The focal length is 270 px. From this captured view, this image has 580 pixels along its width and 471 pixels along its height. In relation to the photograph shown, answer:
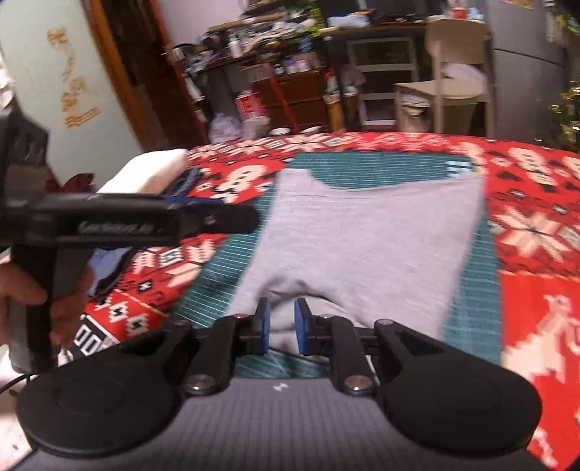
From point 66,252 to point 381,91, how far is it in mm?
1984

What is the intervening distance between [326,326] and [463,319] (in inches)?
5.78

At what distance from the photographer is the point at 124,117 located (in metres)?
1.491

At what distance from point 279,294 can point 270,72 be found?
6.017 ft

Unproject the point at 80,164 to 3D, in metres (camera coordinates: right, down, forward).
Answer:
(-1.202, -0.448, 1.258)

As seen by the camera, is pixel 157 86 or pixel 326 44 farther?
pixel 157 86

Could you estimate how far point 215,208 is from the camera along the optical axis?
0.164 meters

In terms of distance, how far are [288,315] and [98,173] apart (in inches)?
67.21

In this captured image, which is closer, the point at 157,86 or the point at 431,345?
the point at 431,345

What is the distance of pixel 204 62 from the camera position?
5.950ft

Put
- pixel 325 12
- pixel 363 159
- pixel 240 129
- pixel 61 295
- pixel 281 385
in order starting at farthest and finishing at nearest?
1. pixel 240 129
2. pixel 325 12
3. pixel 363 159
4. pixel 61 295
5. pixel 281 385

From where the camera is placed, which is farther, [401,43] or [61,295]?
[401,43]

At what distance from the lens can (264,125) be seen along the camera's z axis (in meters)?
1.886

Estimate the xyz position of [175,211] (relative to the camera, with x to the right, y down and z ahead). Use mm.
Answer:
(-53, -14, 130)

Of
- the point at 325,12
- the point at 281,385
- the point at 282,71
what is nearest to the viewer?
the point at 281,385

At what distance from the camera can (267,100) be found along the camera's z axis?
1778 millimetres

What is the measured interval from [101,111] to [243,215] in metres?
1.795

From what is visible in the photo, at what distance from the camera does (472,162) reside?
0.314 metres

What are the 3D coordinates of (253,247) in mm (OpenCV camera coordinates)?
(-29, 11, 298)

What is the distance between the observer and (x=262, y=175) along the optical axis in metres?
0.436

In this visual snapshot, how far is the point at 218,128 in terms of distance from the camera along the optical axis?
205.4 centimetres

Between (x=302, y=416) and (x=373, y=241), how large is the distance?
8.22 inches

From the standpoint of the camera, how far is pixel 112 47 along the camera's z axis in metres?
1.189
